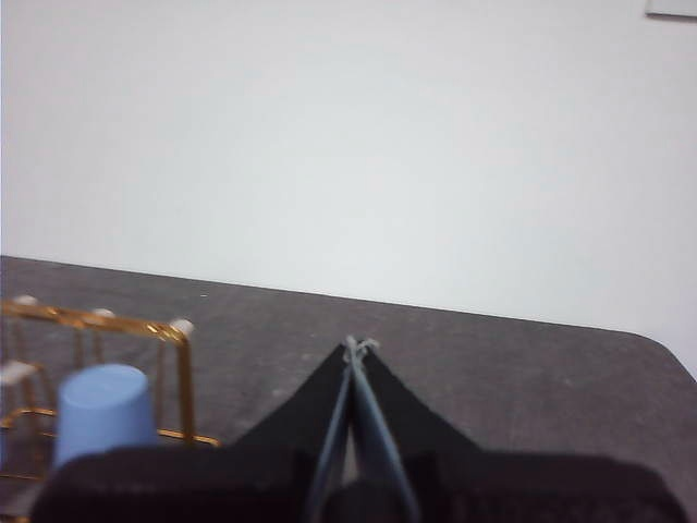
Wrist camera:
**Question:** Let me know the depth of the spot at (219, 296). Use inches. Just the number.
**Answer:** 31

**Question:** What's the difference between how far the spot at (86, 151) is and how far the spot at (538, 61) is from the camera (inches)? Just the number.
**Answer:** 4

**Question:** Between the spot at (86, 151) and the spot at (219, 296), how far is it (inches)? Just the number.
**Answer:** 12

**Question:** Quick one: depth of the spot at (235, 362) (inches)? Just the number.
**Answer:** 25

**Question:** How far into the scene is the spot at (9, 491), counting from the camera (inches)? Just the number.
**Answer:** 17

